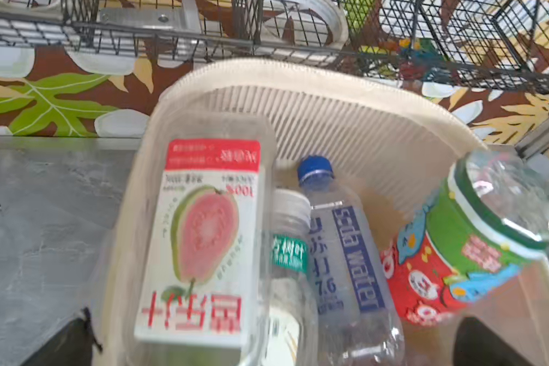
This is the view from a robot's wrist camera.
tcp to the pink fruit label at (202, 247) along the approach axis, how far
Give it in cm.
6.9cm in the pointing direction.
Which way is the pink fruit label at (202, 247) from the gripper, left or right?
Should be left.
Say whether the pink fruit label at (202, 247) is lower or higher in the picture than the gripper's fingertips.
In the picture, the pink fruit label at (202, 247) appears higher than the gripper's fingertips.
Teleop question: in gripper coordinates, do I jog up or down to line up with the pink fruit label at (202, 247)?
Move down.
